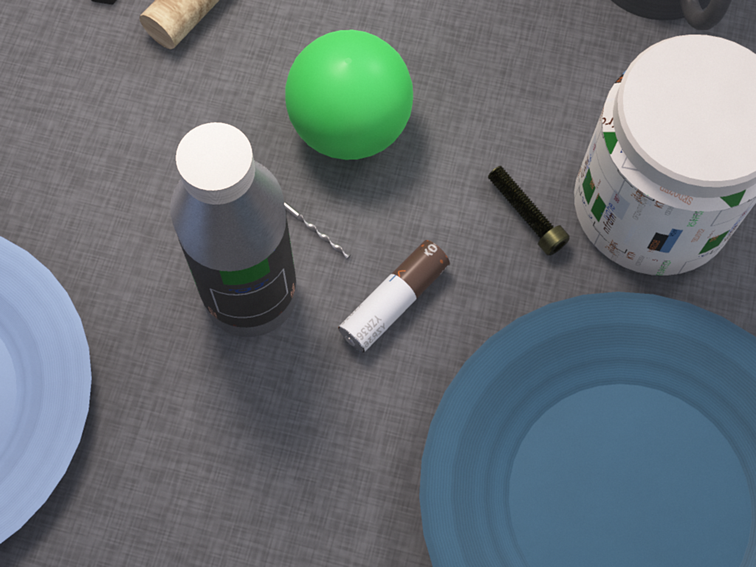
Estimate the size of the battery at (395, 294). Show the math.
True span ≈ 6.7 cm
Opposite edges: (348, 342), (441, 249)
Span in pixels = √((441 - 348)² + (342 - 249)²) = 132 px
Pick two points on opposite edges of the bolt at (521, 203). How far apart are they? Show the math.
True span ≈ 5.6 cm
Opposite edges: (492, 170), (561, 248)
Span in pixels = √((561 - 492)² + (248 - 170)²) = 104 px
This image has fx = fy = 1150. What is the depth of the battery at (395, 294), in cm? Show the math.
Depth = focal length × true span / span in pixels = 1150 × 6.7 / 132 = 58.4 cm
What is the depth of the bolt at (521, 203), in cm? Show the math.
Depth = focal length × true span / span in pixels = 1150 × 5.6 / 104 = 61.9 cm
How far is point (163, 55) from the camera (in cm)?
64.5
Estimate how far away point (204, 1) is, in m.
0.636
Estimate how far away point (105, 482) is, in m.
0.557
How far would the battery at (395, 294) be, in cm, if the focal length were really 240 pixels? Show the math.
Depth = focal length × true span / span in pixels = 240 × 6.7 / 132 = 12.2 cm
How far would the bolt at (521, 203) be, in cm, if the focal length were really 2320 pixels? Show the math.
Depth = focal length × true span / span in pixels = 2320 × 5.6 / 104 = 124.9 cm
